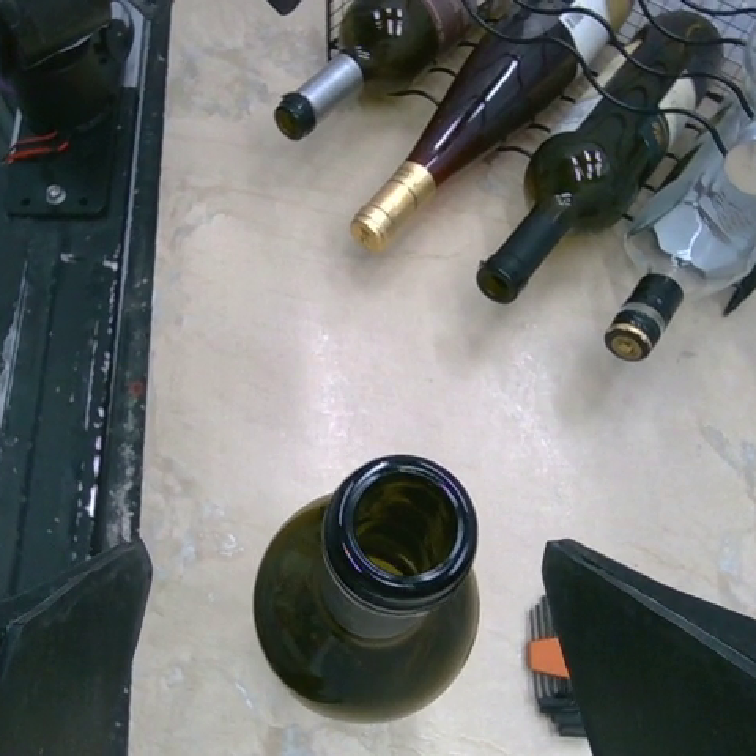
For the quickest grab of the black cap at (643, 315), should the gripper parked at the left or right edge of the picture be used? right
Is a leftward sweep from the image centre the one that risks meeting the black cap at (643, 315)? no
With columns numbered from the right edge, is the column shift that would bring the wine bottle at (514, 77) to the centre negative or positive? positive
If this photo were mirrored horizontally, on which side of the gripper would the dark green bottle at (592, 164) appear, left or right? left
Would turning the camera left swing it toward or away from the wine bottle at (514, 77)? away from
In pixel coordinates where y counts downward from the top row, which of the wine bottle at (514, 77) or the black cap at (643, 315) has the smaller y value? the wine bottle
